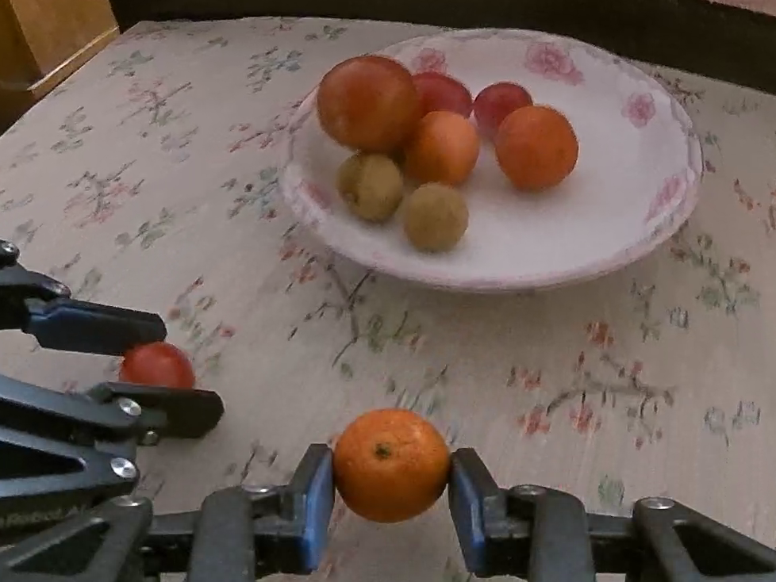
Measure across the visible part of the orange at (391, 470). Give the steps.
Real span: about 2.7 cm
Opposite edges: (391, 409), (391, 522)
Apparent span = 522 - 409 = 113 px
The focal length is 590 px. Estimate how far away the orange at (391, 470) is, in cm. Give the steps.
Depth = focal length * real span / apparent span = 590 * 2.7 / 113 = 14.1 cm
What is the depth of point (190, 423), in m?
0.189
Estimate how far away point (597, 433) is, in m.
0.189
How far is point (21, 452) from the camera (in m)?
0.115
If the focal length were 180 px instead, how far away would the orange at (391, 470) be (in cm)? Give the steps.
Depth = focal length * real span / apparent span = 180 * 2.7 / 113 = 4.3 cm
